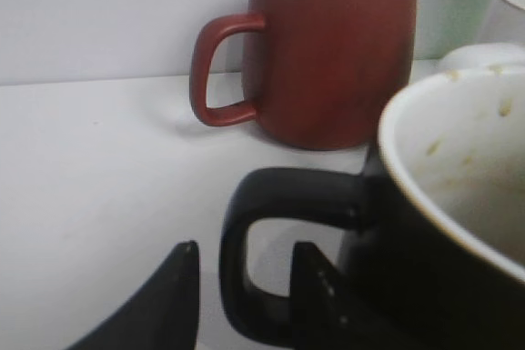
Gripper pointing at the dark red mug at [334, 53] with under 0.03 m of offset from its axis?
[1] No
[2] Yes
1
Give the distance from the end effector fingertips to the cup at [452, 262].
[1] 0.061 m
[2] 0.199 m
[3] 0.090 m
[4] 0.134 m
1
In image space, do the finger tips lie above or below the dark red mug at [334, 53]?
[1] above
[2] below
2
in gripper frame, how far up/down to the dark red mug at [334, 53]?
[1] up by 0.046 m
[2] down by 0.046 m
1
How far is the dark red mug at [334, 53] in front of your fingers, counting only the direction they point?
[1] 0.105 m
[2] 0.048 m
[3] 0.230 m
1
